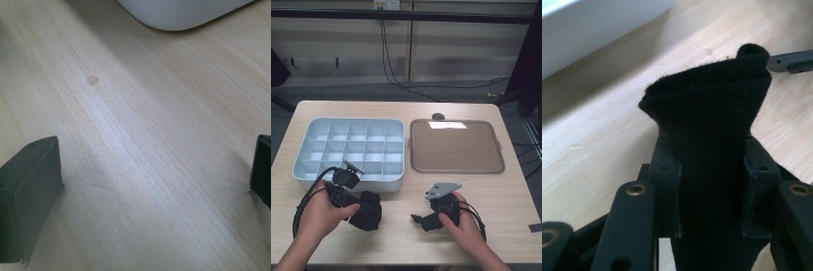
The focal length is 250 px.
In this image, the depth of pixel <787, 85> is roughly 8.8 inches.
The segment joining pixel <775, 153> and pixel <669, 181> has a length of 6.4 inches.
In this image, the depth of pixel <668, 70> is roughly 7.4 inches.
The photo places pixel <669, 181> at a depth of 3.0 inches.
